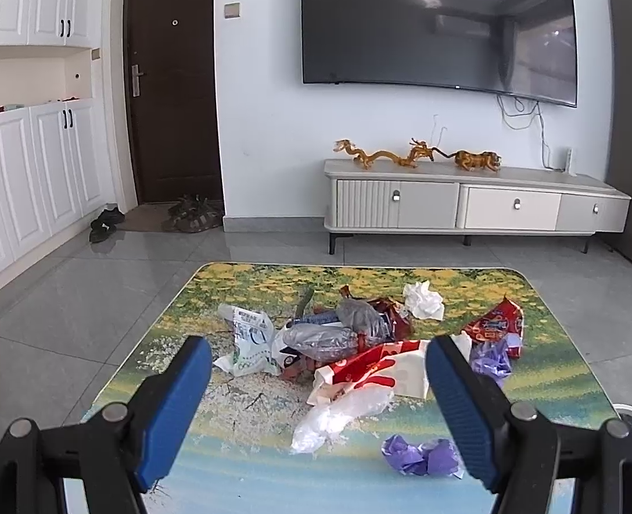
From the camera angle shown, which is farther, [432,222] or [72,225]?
[72,225]

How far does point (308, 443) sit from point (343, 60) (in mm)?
1707

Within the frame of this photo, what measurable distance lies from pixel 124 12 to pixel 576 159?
3.418 metres

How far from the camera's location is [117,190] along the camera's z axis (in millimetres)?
2445

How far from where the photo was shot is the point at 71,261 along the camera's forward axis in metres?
1.738

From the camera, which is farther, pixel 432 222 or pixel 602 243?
pixel 602 243

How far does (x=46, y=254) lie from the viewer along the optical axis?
1784mm

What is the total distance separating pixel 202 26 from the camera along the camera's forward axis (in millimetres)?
2082

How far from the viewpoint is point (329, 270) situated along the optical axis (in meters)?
0.633

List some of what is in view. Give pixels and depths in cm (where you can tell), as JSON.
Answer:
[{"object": "picture-printed coffee table", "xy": [266, 498], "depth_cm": 24.9}, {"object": "crumpled white tissue", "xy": [423, 300], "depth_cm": 48.8}, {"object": "white printed bag", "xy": [252, 338], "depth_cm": 41.8}, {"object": "clear plastic bag", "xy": [342, 416]}]

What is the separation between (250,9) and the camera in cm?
153.5

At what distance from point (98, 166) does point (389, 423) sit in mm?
2723

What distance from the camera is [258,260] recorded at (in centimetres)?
172.3

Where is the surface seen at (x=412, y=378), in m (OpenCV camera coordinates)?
(0.100, 0.127, 0.345)

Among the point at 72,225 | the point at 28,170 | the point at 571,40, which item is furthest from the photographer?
the point at 72,225

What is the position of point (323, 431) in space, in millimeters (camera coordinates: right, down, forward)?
(6, 156, 293)

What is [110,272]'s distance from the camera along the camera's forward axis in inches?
63.46

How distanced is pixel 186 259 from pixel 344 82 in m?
1.197
